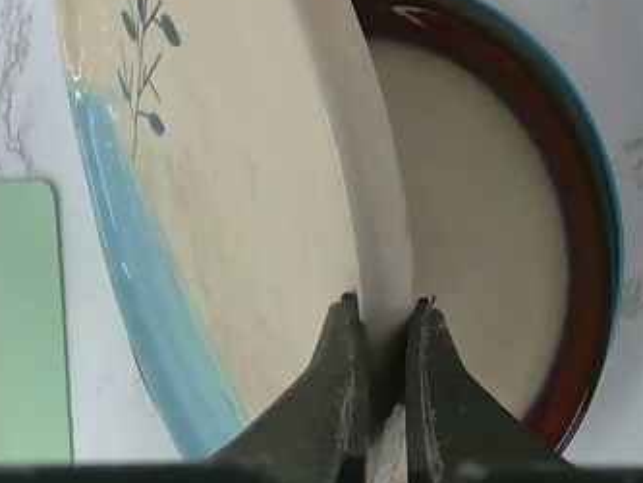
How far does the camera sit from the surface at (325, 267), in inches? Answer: The distance between the camera and the surface at (325, 267) comes out to 6.5 in.
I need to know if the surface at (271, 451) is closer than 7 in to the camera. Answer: Yes.
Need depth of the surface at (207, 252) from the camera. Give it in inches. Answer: From the viewpoint of this photo, the surface at (207, 252) is 8.8 in away.
